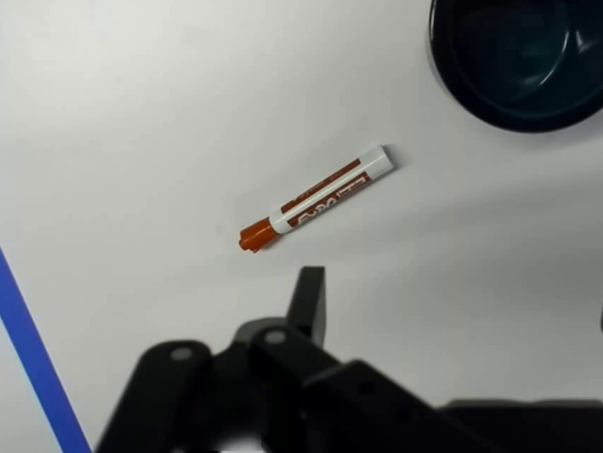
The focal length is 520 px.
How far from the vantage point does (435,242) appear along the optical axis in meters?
0.365

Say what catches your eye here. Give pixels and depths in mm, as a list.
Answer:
- smooth white worktop [121,126]: 376 mm
- slim red-brown-and-white plastic marker [316,198]: 360 mm

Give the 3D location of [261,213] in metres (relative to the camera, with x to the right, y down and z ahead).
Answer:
(-0.028, -0.009, 0.378)

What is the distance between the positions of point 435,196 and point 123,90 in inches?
8.81

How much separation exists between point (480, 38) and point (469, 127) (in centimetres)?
5.7

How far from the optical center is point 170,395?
0.099 meters

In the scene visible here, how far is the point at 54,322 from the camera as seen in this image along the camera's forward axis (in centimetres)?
42.6

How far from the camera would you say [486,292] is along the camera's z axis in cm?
36.9

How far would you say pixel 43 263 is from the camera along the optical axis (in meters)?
0.413

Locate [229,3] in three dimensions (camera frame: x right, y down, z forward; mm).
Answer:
(-45, -143, 343)

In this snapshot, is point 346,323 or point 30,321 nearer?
point 346,323

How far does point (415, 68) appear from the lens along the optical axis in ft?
1.102

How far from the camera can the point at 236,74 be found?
354 millimetres

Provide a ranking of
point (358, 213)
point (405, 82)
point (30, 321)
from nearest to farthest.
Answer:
point (405, 82), point (358, 213), point (30, 321)

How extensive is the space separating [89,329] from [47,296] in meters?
0.039

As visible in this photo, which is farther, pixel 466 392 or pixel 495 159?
pixel 466 392

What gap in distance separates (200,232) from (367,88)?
0.157 metres

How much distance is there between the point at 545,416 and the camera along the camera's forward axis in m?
0.089
